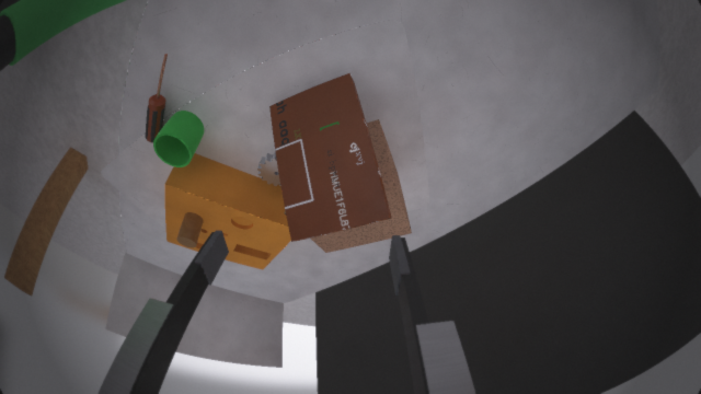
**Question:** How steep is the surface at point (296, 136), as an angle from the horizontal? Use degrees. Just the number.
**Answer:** 60

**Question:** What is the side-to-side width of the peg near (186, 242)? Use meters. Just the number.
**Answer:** 0.027

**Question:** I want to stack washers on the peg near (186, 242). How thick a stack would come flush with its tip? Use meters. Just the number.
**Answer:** 0.036

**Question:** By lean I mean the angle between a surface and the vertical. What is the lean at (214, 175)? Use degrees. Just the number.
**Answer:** 0

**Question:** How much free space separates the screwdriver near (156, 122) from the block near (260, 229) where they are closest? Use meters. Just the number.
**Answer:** 0.033

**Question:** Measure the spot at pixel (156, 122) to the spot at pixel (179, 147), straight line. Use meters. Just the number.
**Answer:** 0.044

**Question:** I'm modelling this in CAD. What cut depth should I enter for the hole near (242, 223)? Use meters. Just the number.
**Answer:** 0.006

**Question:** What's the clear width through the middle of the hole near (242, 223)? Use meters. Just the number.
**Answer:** 0.030

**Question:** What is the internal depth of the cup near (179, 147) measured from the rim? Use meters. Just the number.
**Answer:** 0.040

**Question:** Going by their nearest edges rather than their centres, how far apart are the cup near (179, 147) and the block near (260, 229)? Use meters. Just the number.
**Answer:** 0.014

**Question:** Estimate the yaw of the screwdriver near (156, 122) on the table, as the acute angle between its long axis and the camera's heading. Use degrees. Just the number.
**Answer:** 39

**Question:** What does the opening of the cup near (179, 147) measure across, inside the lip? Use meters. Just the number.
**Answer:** 0.043

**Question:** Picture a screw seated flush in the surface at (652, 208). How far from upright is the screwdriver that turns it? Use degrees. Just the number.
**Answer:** 90

